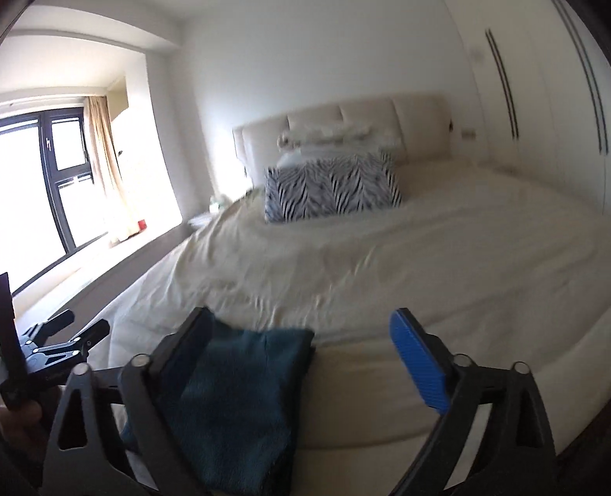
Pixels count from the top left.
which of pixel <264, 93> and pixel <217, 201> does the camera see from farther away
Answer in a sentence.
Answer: Between pixel <264, 93> and pixel <217, 201>, the greater distance from the camera belongs to pixel <217, 201>.
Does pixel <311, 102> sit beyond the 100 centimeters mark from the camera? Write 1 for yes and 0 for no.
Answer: 1
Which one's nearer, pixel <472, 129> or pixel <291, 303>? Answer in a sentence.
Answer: Looking at pixel <472, 129> and pixel <291, 303>, the camera sits closer to pixel <291, 303>.
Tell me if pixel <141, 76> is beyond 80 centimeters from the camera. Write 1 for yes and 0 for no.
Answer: 1
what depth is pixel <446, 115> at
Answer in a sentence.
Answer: Seen from the camera, pixel <446, 115> lies at a depth of 163 centimeters.
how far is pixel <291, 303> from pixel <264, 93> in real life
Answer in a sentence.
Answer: The distance separating pixel <264, 93> and pixel <291, 303> is roughly 217 centimeters.
